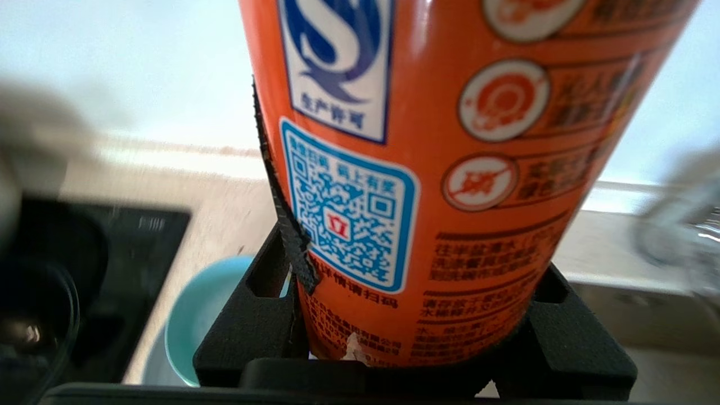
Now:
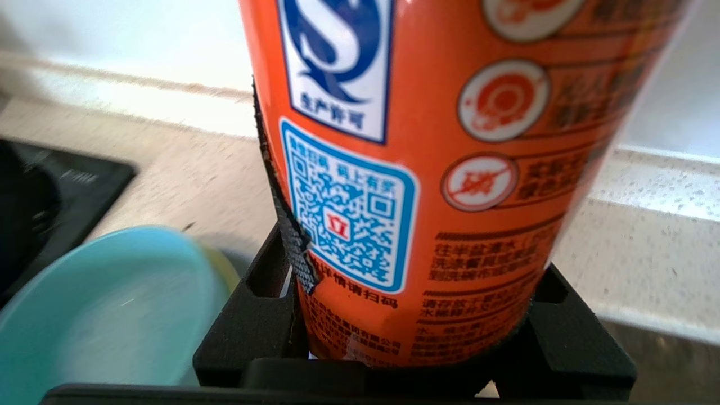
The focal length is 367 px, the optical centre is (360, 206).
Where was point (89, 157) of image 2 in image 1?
[153, 206]
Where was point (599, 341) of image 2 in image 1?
on the gripper
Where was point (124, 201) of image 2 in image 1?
[188, 236]
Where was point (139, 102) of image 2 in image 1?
[182, 161]
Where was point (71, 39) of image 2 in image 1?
[130, 122]
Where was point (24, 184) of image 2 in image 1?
[115, 232]
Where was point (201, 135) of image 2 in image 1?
[231, 180]
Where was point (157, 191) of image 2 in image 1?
[211, 226]
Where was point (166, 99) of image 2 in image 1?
[205, 158]
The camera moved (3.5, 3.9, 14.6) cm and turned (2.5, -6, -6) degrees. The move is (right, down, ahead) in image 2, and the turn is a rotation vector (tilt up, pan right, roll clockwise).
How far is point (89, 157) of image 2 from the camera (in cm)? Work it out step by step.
Match in image 1: (153, 206)
Lens distortion: small
With the camera's turn undone = (153, 206) rotated by (-2.5, 6, 6) degrees = (201, 203)
Shift in x = 201 − 89 = 112 px
Pixels from centre = 201 − 360 = -159 px
Depth = (focal length × move right − pixels from centre × move ahead) / shift = (367 × 3.5 − (-159) × 14.6) / 112 = (1284.5 − (-2321.4)) / 112 = 3605.9 / 112 = 32.2 cm
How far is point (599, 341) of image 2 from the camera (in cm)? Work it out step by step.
Match in image 1: it moves with the camera, so can't triangulate
Depth ≈ 6.8 cm
